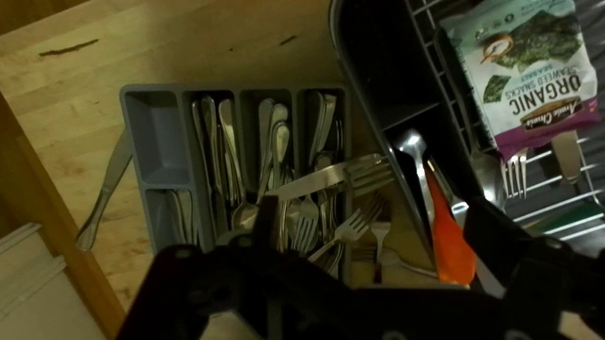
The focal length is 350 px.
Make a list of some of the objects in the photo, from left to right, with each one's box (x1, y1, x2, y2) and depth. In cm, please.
- silver table knife: [76, 128, 132, 251]; 45.6 cm
- gray cutlery tray: [120, 84, 352, 254]; 45.0 cm
- silver spoon: [219, 99, 259, 229]; 42.9 cm
- black dish rack: [329, 0, 605, 256]; 33.1 cm
- silver spoon: [393, 129, 435, 230]; 28.6 cm
- orange spatula: [424, 165, 476, 285]; 25.4 cm
- silver spoon: [433, 30, 506, 209]; 34.8 cm
- seaweed snack bag: [441, 0, 600, 161]; 28.7 cm

